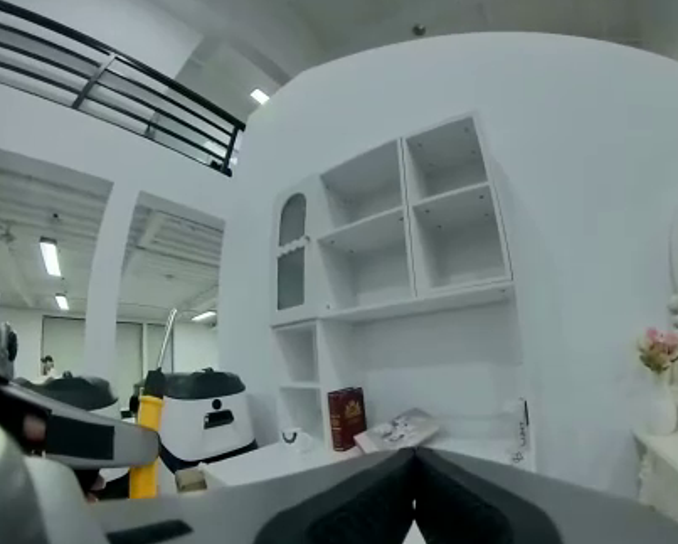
Prompt: What's the camera depth reading for pixel (456,172)?
Response: Pixel (456,172) sits about 1.029 meters away.

Prompt: What is the distance between the camera and pixel (450,275)?
Response: It's 0.936 meters away.

Prompt: Estimate the extra distance from the camera to pixel (460,157) compared with pixel (446,440).
Response: 0.257 meters, approximately.

